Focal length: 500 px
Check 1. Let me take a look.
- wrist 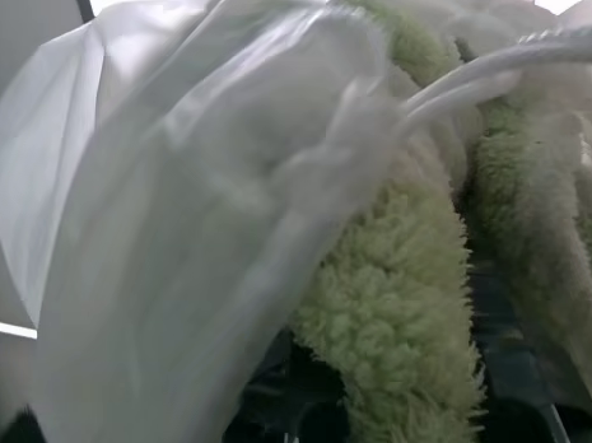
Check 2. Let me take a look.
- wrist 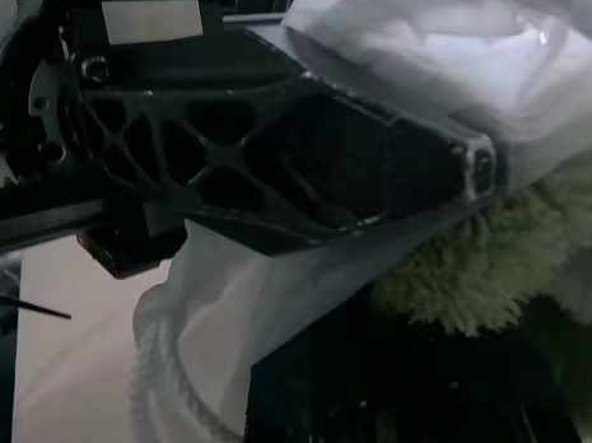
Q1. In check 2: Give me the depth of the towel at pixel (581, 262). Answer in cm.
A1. Estimated at 5.8 cm.

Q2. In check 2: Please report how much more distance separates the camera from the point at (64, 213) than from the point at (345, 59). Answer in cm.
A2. Depth difference is 3.4 cm.

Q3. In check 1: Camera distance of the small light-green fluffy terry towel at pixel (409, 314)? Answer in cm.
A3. 5.8 cm.

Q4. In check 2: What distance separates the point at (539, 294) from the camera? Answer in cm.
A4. Somewhere near 6.0 cm.

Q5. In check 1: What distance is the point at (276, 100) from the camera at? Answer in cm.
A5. The camera is 7.8 cm from the point at (276, 100).

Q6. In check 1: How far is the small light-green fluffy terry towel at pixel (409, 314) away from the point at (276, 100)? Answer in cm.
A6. roughly 3.9 cm

